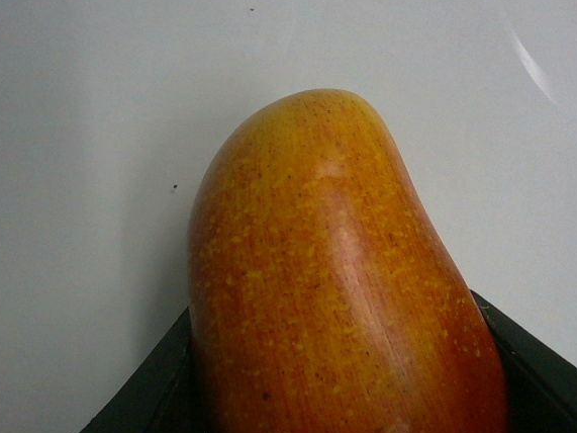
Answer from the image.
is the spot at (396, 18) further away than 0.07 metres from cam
Yes.
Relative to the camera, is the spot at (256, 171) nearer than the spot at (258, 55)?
Yes.
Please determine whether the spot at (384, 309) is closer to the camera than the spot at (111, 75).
Yes.
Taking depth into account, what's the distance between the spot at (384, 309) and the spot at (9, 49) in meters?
About 0.134 metres.
